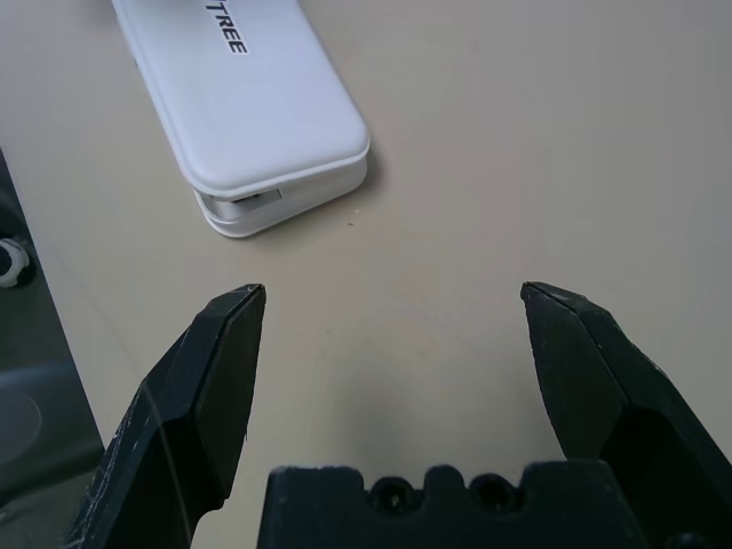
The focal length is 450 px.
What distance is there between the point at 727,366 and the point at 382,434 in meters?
0.161

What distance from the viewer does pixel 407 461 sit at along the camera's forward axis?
0.629 feet

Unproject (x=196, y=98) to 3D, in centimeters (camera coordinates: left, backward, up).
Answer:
(7.4, -20.4, 8.0)

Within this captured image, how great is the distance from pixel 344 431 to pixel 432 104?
0.174 meters

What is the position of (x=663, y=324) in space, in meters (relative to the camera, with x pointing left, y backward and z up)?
(-0.143, -0.209, -0.024)

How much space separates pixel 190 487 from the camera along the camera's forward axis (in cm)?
8.3

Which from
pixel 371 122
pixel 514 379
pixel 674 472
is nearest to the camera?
pixel 674 472

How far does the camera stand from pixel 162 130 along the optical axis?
0.239 meters

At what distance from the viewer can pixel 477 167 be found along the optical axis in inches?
9.16

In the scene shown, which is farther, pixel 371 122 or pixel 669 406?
pixel 371 122

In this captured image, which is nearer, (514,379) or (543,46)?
(514,379)

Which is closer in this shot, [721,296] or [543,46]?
[721,296]

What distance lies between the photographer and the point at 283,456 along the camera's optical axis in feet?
0.629

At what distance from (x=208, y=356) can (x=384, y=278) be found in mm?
135

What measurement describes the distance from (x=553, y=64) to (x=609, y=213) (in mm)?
92

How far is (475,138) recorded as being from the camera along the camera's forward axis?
237mm

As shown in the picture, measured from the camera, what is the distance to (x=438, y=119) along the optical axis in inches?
9.47

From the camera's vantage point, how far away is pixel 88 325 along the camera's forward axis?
0.682 ft

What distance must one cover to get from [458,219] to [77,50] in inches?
9.19

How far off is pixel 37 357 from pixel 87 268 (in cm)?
17.9

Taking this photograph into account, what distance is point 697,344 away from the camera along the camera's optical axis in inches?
8.11

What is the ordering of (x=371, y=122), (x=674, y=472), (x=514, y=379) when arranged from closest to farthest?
(x=674, y=472), (x=514, y=379), (x=371, y=122)

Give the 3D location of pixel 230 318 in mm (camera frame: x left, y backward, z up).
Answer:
(29, -101, -10)
